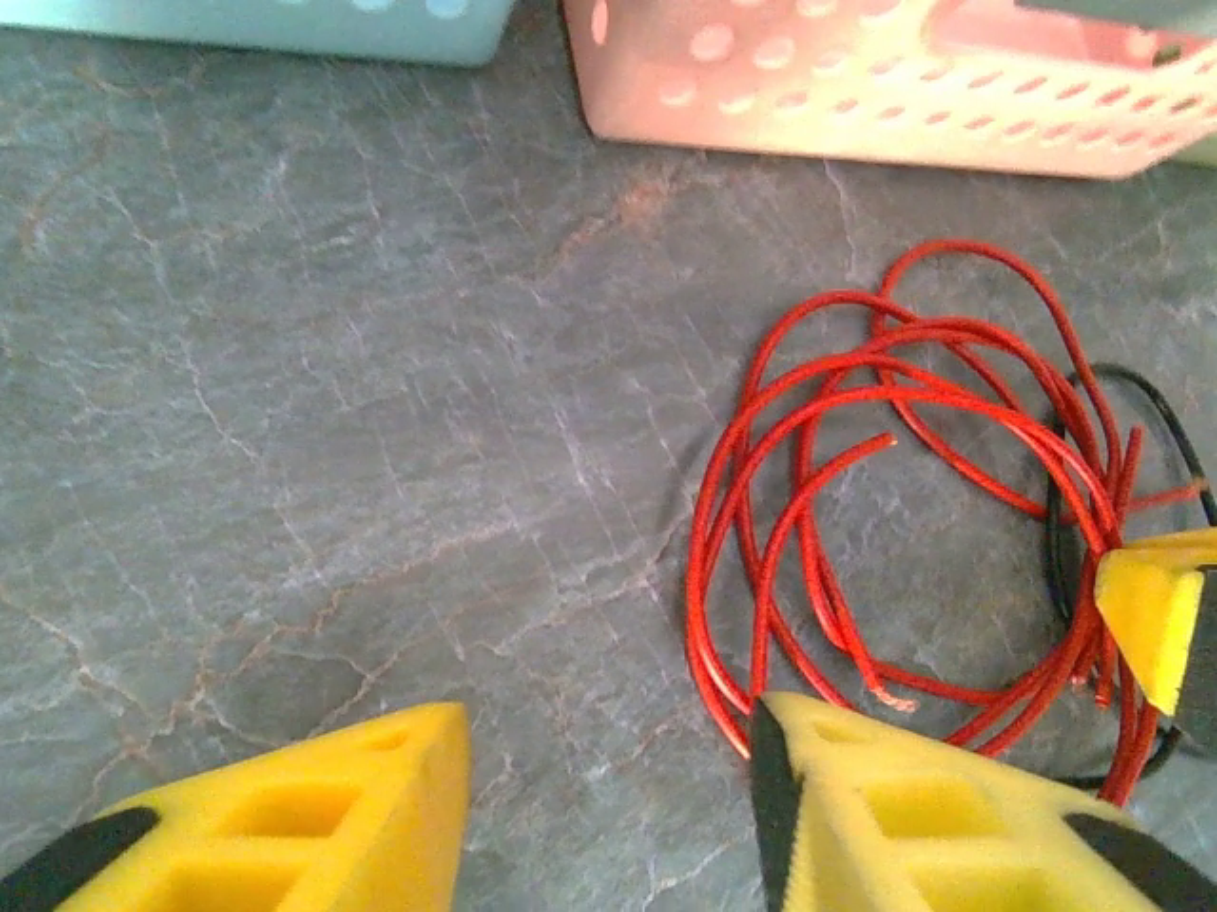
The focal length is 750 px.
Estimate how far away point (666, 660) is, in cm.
15.6
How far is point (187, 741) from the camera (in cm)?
12.4
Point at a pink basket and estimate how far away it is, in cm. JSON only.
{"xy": [957, 84], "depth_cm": 17.2}
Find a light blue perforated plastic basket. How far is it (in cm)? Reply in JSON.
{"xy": [459, 33], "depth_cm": 15.8}
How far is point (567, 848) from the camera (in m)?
0.14
